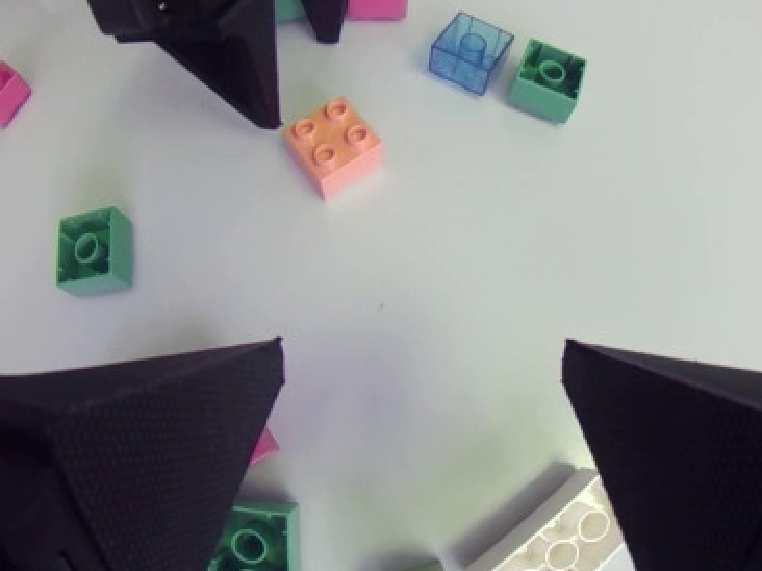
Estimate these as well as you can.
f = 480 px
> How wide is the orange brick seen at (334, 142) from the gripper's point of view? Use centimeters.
3.1 centimeters wide.
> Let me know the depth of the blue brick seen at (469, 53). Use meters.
Its depth is about 0.216 meters.
